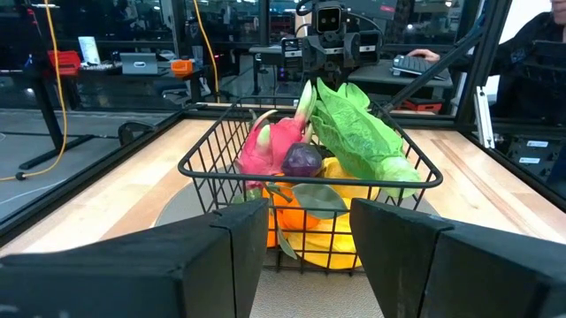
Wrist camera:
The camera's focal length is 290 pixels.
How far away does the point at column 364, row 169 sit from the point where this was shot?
27 centimeters
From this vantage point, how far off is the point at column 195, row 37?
246 centimeters
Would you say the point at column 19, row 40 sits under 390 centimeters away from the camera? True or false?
True
